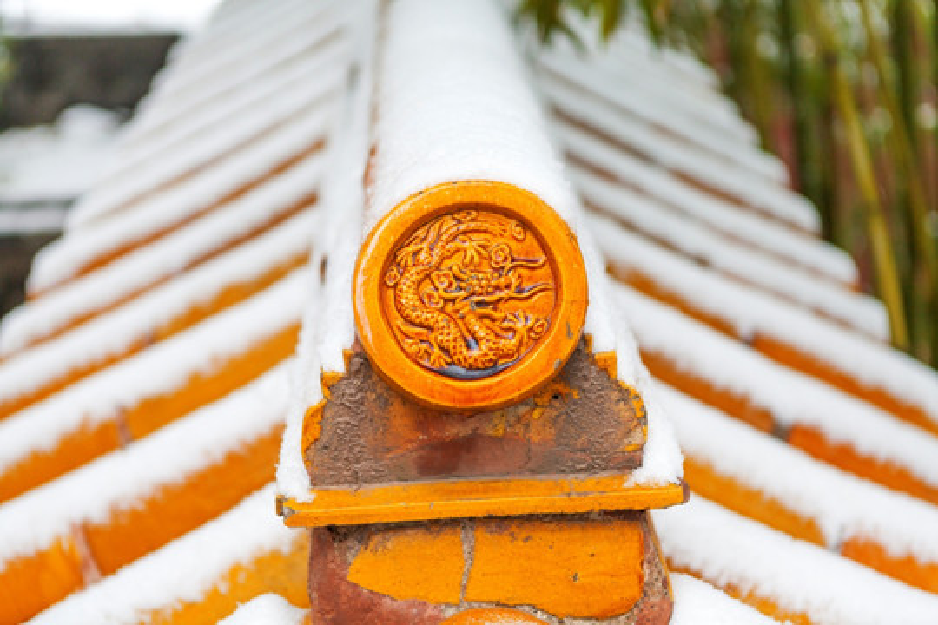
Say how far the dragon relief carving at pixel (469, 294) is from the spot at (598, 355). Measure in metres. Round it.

0.09

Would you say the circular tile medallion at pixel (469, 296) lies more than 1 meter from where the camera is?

No

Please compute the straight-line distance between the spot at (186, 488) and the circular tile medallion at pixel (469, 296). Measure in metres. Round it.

0.37

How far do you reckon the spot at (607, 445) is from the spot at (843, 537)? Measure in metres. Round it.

0.32

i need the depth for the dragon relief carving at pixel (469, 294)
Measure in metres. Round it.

0.77

